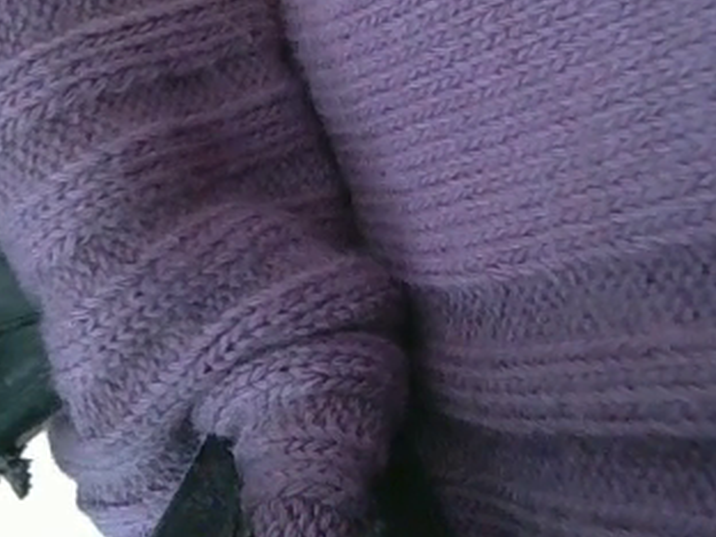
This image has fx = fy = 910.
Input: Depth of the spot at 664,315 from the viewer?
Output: about 7.1 cm
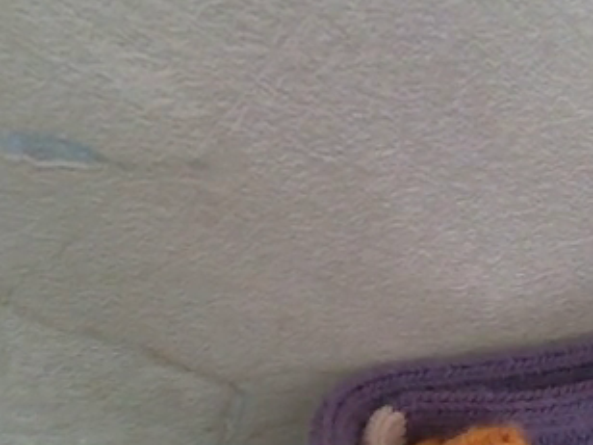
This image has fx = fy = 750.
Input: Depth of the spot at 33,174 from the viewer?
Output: about 7.9 cm
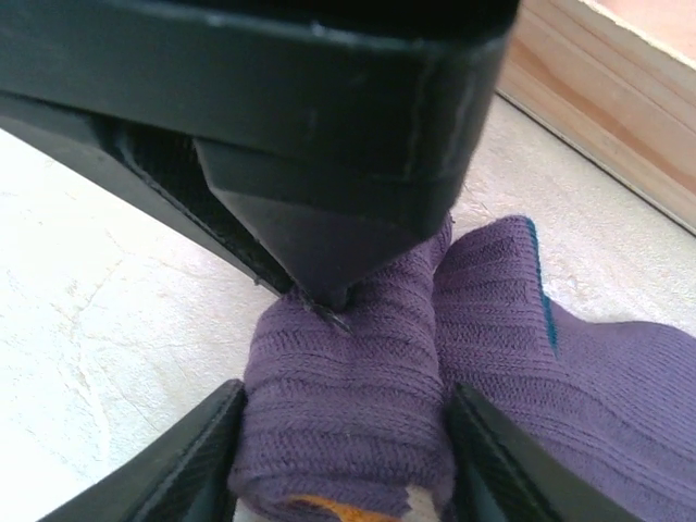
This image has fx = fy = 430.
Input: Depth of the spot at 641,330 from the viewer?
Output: about 14.1 cm
